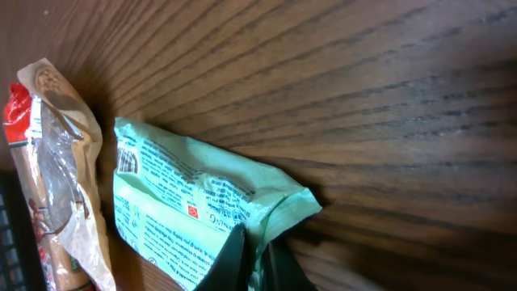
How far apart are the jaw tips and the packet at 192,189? 3.6 cm.
